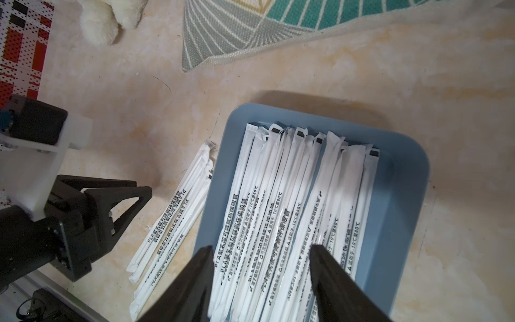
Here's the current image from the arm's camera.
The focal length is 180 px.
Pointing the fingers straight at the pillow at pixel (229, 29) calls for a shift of 25 millimeters to the left and 110 millimeters up.
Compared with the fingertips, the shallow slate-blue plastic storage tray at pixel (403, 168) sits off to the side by 134 millimeters to the right.
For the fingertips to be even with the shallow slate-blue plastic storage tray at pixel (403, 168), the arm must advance 86 millimeters.
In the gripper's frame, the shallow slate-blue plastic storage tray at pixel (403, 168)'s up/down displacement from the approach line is 5 millimeters up.
